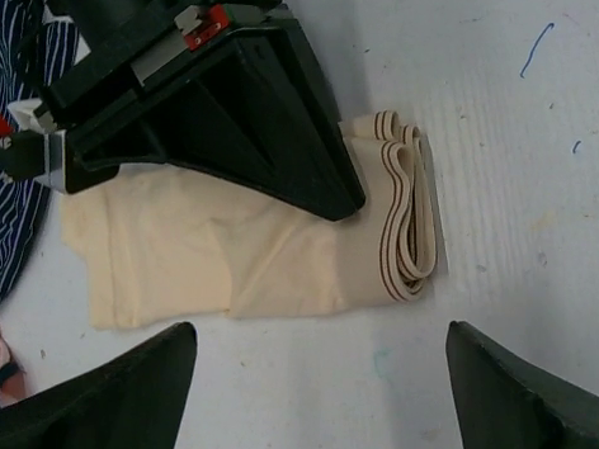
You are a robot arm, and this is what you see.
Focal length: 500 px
Prompt: How far is the cloth located at (174, 242) displaced sideways from the gripper fingers? Answer in a sentence.
Response: Measured sideways from the fingers, the position of the cloth located at (174, 242) is 0.088 meters to the left.

Prompt: Distance from the jaw tips to the cloth located at (174, 242) along the approach axis? Answer in a sentence.
Response: Projected onto the approach axis, the distance from the fingertips to the cloth located at (174, 242) comes to 0.104 meters.

